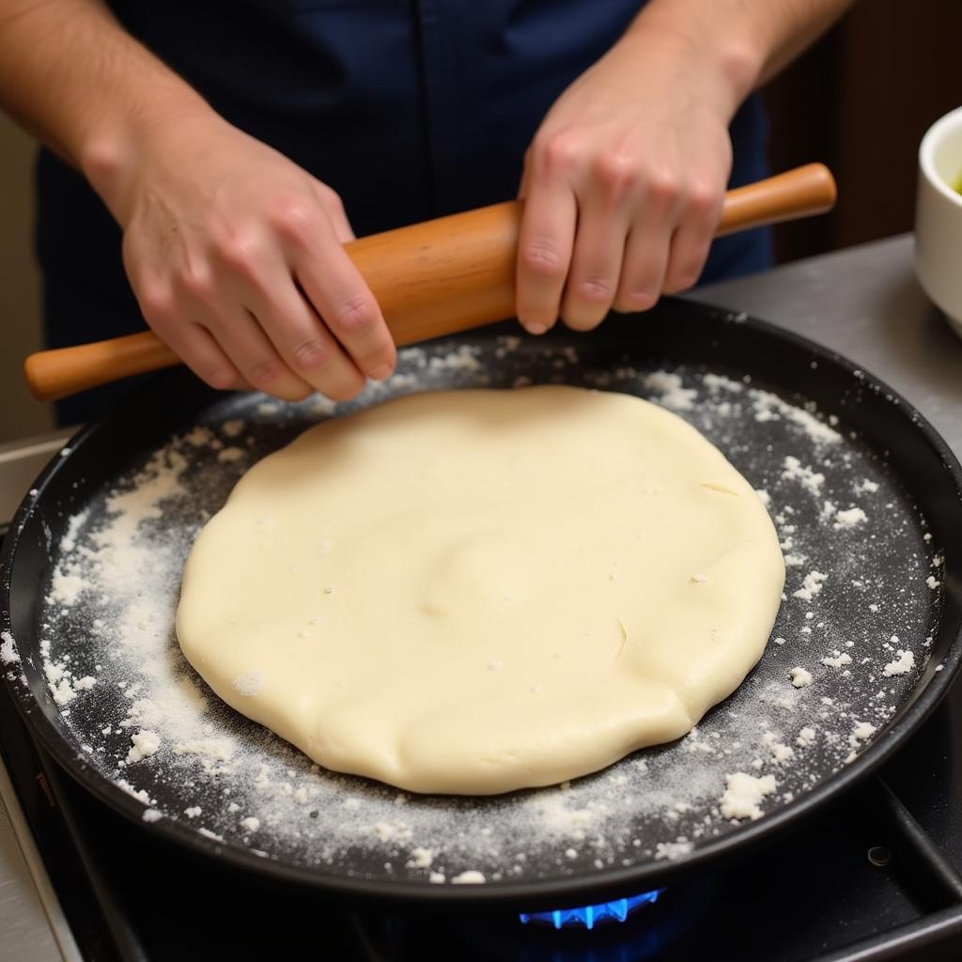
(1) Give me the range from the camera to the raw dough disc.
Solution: 816 mm
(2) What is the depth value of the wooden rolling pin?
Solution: 881 mm
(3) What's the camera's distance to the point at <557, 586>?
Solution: 822 mm
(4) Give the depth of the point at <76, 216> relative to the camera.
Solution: 1104 mm
